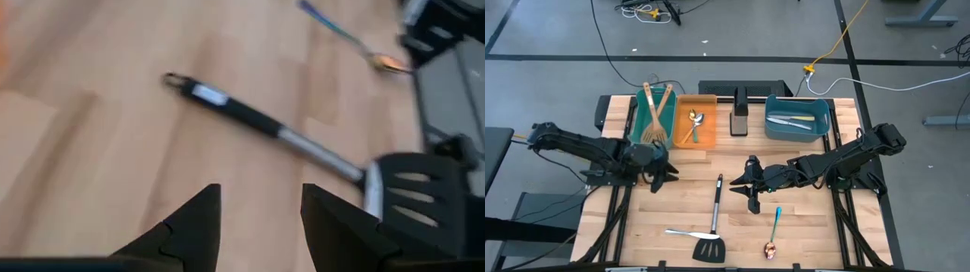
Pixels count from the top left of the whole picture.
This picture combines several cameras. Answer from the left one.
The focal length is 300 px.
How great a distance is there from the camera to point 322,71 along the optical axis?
415 millimetres

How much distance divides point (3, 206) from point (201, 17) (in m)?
0.273

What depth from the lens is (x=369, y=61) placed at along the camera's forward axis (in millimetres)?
479

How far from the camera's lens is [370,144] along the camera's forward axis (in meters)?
0.390

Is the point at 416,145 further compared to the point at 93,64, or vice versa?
the point at 416,145

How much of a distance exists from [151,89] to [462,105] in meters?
2.873

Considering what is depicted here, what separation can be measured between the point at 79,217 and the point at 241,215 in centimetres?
13.0

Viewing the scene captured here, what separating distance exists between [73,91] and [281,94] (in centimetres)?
21.8

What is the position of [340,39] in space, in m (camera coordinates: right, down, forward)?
(0.150, -0.148, 0.470)

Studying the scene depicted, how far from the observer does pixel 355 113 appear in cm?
40.5

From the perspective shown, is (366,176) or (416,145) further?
(416,145)

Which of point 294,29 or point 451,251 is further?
point 294,29

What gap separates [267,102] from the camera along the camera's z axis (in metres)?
0.344

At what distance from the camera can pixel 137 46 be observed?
11.93 inches

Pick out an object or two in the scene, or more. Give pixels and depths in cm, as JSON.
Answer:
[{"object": "turner", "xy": [252, 117], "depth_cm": 30.6}]

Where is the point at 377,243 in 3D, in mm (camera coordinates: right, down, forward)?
(29, 23, 64)

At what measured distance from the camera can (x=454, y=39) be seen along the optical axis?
72.5cm

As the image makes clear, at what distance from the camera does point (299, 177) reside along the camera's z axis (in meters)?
0.316
